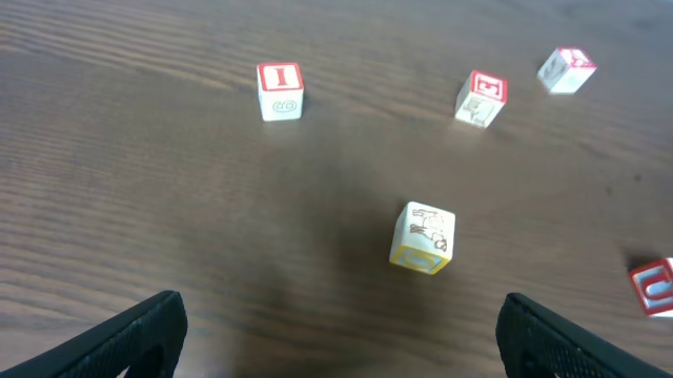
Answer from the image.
Sorting by position in the frame with the highest in the image listed first, which of the picture block located at x=650, y=277 or the plain white block located at x=569, y=67 comes first?

the plain white block

Fill the blank with left or right so the sentence is correct for the camera view: 'The gripper is not to the ___ of the picture block located at x=650, y=277.'

right

